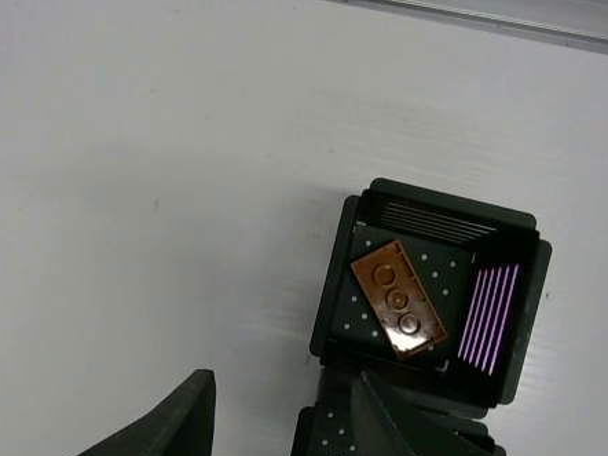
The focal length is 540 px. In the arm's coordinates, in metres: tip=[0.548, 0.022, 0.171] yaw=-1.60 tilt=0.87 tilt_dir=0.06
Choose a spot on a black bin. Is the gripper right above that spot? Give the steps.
Black bin: pixel (436, 218)
Going straight down, the gripper lands at: (313, 341)
Error right in the picture ≈ 0.059 m
Error up in the picture ≈ 0.061 m
Picture right, in the arm's axes = (cos(yaw), sin(yaw)) = (cos(-1.60), sin(-1.60)) = (-0.029, -1.000)
Picture up, in the arm's axes = (-sin(yaw), cos(yaw)) = (1.000, -0.029)
Move = error right × picture right + error up × picture up = 0.059 × (-0.029, -1.000) + 0.061 × (1.000, -0.029) = (0.059, -0.061) m
Goal = tip + move = (0.548, 0.022) + (0.059, -0.061) = (0.607, -0.039) m
Length of the move = √(0.059² + (-0.061)²) = 0.085 m
Lined up (within 0.02 m)? 0.085 ≥ 0.02, so no
